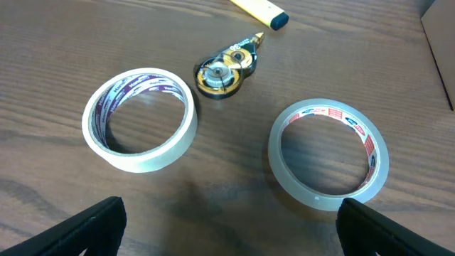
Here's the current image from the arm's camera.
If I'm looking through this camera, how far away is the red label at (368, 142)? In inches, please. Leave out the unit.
7.5

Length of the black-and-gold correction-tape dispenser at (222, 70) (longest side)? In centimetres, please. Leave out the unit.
6.7

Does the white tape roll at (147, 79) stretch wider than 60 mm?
yes

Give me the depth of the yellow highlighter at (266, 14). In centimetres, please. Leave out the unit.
26.3

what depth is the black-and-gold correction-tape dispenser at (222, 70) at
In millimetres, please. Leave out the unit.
220

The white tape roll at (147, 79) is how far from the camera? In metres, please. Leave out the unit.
0.213

